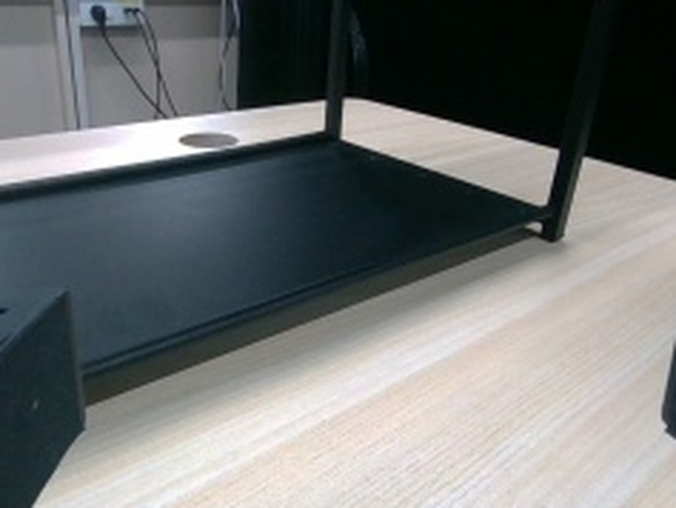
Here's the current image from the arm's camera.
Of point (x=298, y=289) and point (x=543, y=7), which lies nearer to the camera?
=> Of point (x=298, y=289) and point (x=543, y=7), the lower depth value goes to point (x=298, y=289).
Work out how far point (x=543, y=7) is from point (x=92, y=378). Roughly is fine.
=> The Euclidean distance from point (x=543, y=7) to point (x=92, y=378) measures 112 cm.
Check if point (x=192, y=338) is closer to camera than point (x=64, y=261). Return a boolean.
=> true
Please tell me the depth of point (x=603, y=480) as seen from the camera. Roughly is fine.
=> The distance between the lens and point (x=603, y=480) is 20 cm.
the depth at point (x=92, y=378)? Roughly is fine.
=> The estimated depth of point (x=92, y=378) from the camera is 21 cm.
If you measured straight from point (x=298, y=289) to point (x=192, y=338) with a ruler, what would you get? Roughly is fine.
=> Point (x=298, y=289) and point (x=192, y=338) sit about 6 cm from each other.
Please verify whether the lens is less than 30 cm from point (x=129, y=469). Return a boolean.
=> true
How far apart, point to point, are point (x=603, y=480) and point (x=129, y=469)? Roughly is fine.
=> Taking depth into account, point (x=603, y=480) and point (x=129, y=469) are 15 cm apart.
